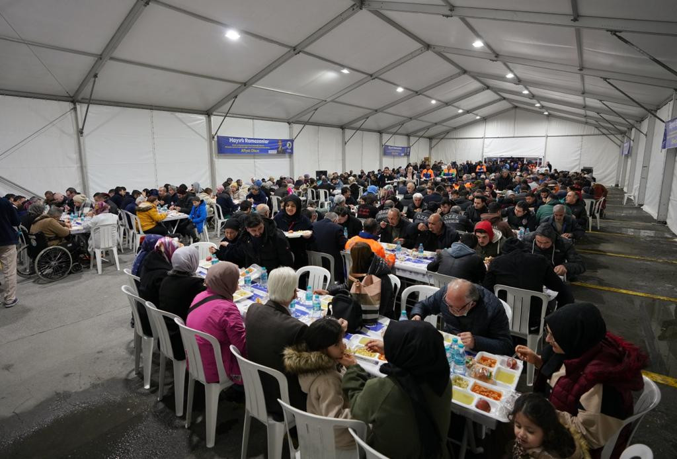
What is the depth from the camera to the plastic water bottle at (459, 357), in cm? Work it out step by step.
Edges: (459, 343), (459, 374)
Real span parallel to the image plane: about 20.3 cm
Apparent span = 374 - 343 = 31 px
Focal length: about 350 px
Depth = focal length * real span / apparent span = 350 * 20.3 / 31 = 229.2 cm
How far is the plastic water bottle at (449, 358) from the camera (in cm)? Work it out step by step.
Edges: (447, 344), (450, 372)
Real span parallel to the image plane: about 19.9 cm
Apparent span = sqrt((450 - 447)^2 + (372 - 344)^2) = 28 px
Depth = focal length * real span / apparent span = 350 * 19.9 / 28 = 248.7 cm
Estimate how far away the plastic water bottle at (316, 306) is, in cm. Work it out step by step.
Edges: (316, 294), (316, 318)
Real span parallel to the image plane: about 22.2 cm
Apparent span = 318 - 294 = 24 px
Depth = focal length * real span / apparent span = 350 * 22.2 / 24 = 323.8 cm
